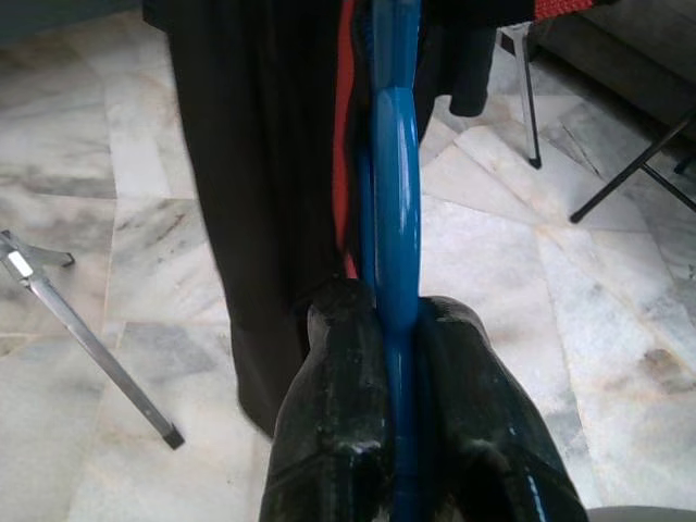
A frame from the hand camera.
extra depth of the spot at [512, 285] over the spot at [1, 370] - 22.4 cm
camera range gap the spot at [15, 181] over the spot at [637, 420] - 13.9 cm
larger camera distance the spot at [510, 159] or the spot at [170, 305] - The spot at [510, 159]
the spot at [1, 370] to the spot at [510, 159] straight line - 126.4 cm
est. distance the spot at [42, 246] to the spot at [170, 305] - 31.2 cm
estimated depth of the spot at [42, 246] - 92.7 cm
